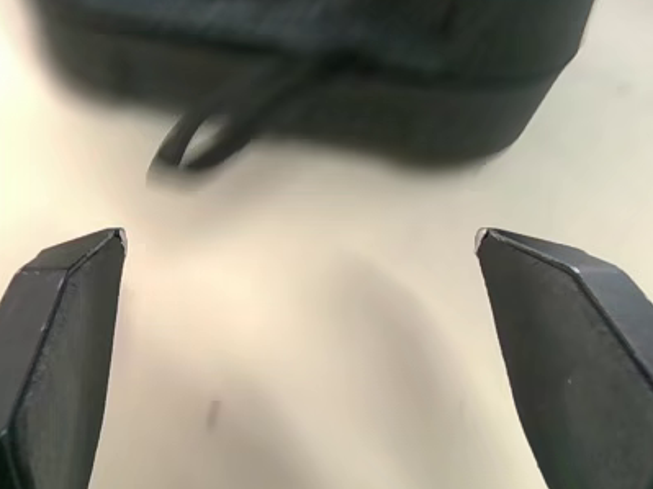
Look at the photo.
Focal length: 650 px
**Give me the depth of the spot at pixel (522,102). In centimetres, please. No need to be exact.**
15 centimetres.

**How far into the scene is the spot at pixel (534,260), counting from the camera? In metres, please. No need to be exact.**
0.09 metres.

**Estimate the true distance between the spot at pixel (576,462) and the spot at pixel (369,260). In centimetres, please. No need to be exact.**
7 centimetres.

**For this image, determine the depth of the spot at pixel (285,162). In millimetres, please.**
154 millimetres.

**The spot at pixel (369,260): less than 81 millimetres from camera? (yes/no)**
No.

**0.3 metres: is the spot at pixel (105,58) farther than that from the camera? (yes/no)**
No.

